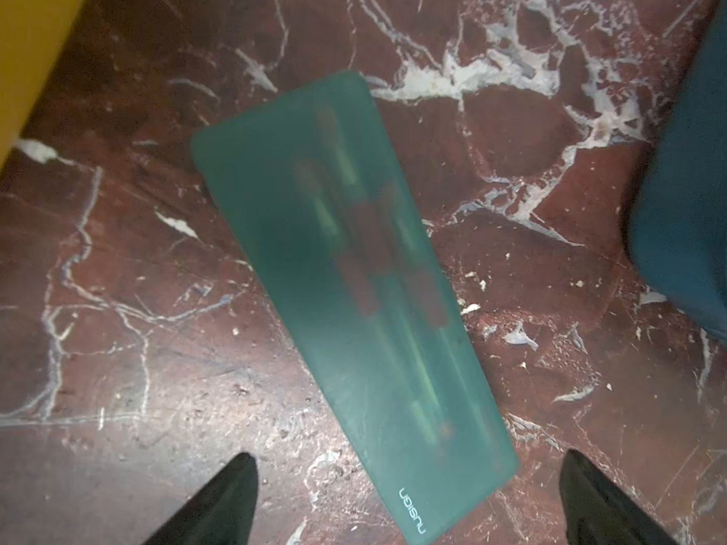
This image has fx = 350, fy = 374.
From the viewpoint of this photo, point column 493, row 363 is 19.6 cm away.
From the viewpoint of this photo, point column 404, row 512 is 16.5 cm away.
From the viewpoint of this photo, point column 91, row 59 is 14.1 cm away.
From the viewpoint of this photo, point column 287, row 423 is 17.4 cm away.
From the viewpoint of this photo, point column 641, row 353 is 22.2 cm away.
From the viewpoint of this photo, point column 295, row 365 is 17.2 cm away.
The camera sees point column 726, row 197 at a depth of 13.7 cm.
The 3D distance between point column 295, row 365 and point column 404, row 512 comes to 8.3 cm.
